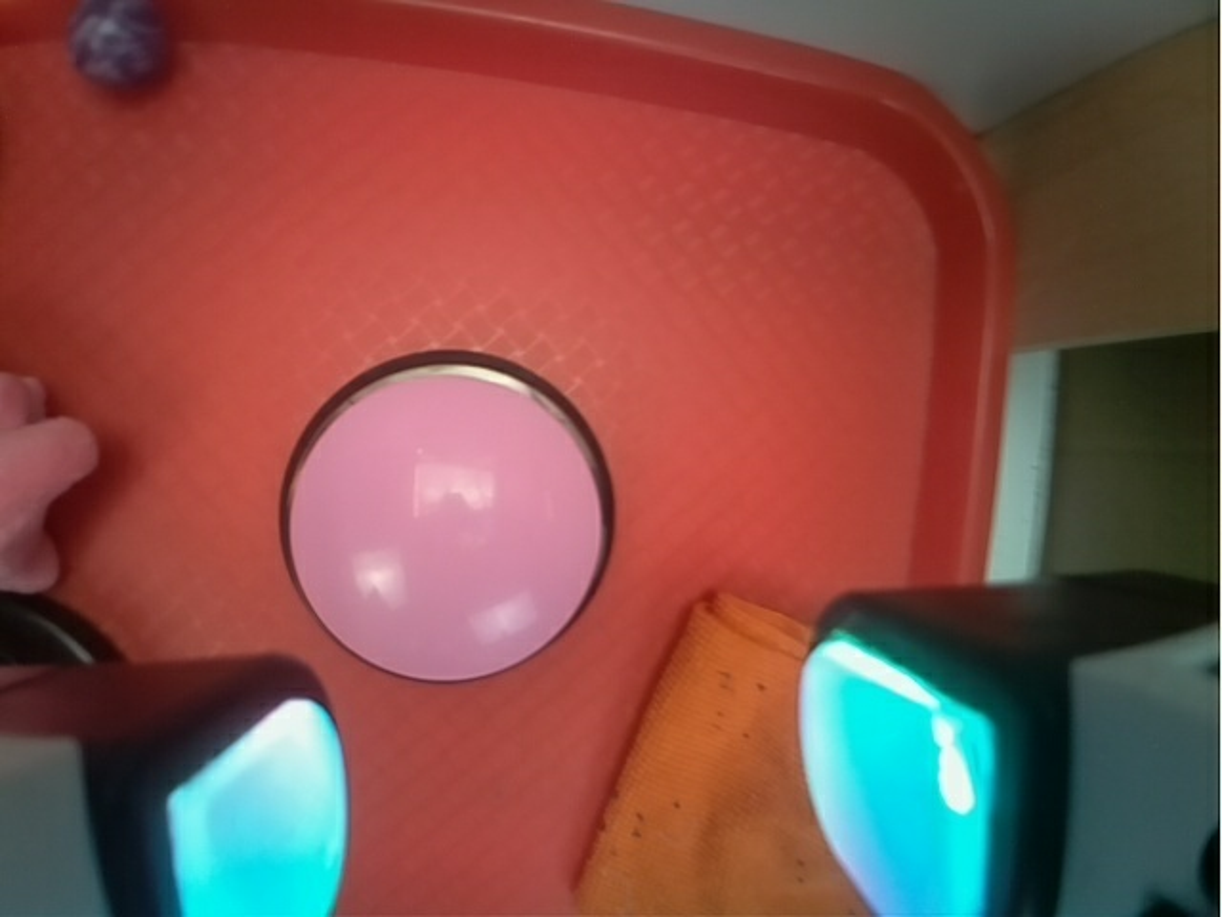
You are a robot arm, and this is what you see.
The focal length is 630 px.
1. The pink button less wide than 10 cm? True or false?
True.
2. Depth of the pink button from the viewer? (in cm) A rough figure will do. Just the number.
15
